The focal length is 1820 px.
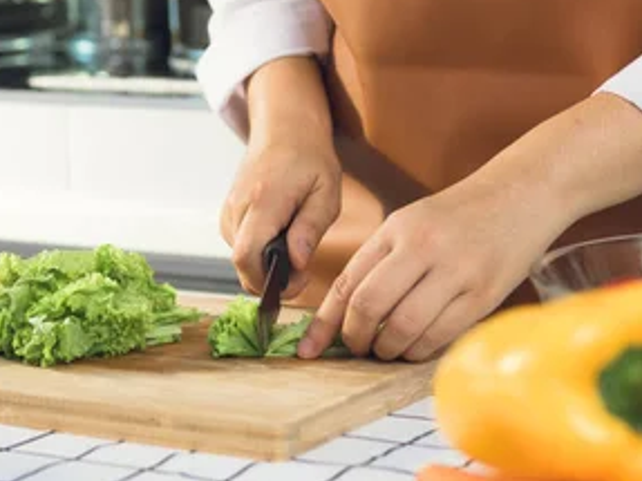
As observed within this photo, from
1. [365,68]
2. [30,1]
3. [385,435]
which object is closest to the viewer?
[385,435]

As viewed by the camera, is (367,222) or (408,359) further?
(367,222)

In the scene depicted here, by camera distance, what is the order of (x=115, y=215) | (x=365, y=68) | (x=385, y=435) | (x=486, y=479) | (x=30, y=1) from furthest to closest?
(x=30, y=1), (x=115, y=215), (x=365, y=68), (x=385, y=435), (x=486, y=479)

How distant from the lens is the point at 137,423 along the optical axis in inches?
44.7

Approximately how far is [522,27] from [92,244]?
1.06 m

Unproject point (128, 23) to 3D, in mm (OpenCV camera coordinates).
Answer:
(-302, -342, 2846)

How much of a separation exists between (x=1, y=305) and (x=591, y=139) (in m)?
0.44

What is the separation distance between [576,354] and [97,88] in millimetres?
1838

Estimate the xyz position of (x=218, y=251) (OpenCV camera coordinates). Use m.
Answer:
(-0.13, 0.01, 2.35)

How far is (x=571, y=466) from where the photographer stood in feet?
2.23

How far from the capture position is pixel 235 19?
165 centimetres

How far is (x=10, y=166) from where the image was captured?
2.50 meters

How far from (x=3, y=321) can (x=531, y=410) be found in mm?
675

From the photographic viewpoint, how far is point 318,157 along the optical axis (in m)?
1.47

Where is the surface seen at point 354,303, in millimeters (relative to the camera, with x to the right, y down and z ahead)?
(23, 43, 1265)

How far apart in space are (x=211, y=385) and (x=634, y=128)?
14.1 inches

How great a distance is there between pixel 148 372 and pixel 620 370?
62 cm

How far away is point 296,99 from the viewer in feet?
5.10

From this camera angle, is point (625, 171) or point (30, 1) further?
point (30, 1)

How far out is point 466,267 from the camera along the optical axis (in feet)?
4.11

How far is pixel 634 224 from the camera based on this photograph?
1.50 metres

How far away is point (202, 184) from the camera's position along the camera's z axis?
236 cm

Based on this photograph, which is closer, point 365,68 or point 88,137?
point 365,68
